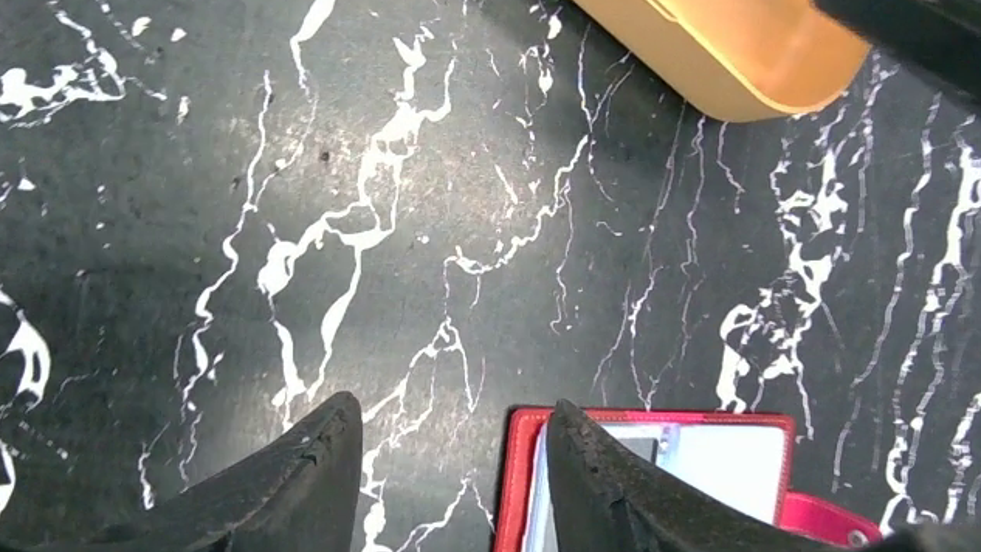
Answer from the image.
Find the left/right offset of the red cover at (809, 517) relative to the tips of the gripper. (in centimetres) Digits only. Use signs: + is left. -18.5
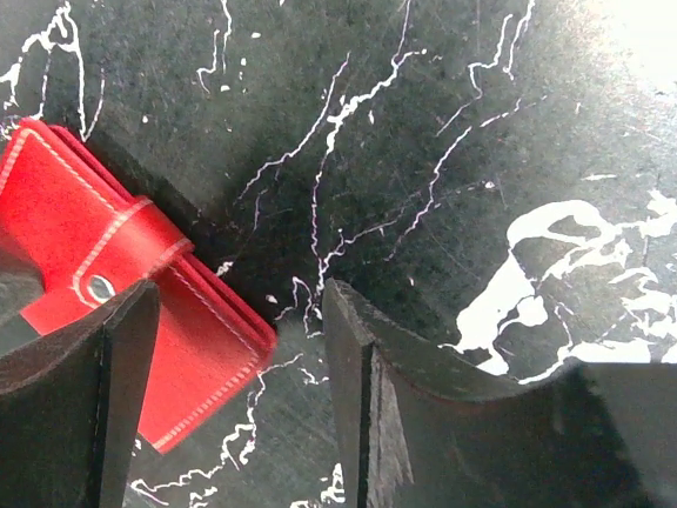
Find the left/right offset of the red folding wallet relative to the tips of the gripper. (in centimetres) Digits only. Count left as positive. 5.4
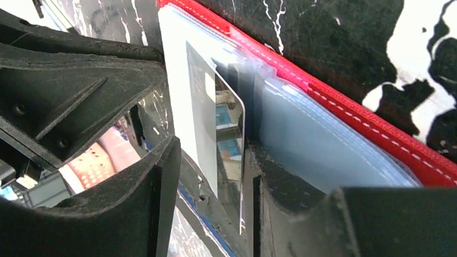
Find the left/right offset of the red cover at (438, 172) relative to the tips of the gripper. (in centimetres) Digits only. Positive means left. -6.2
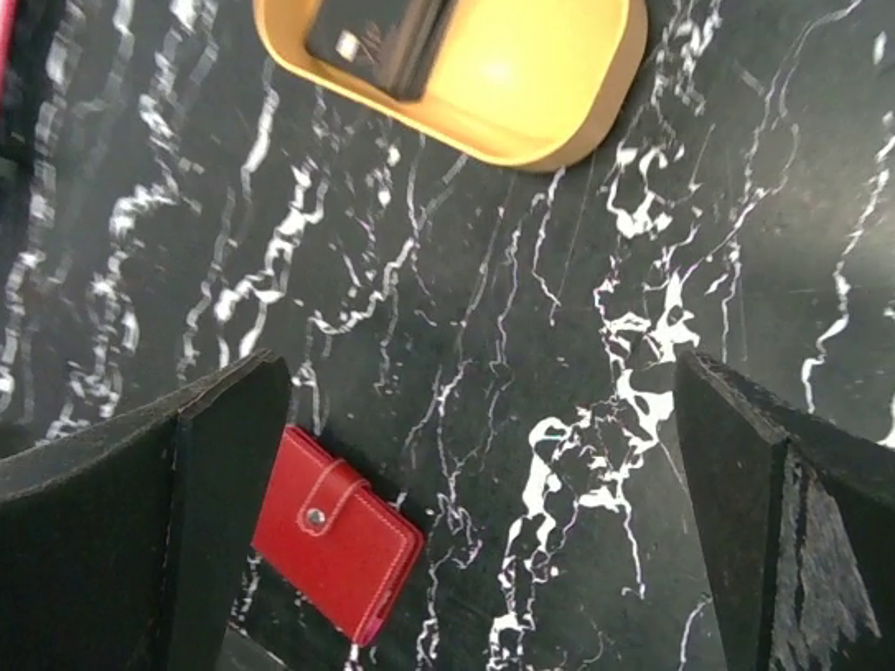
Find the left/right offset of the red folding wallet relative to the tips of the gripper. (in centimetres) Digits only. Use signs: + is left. 8.5
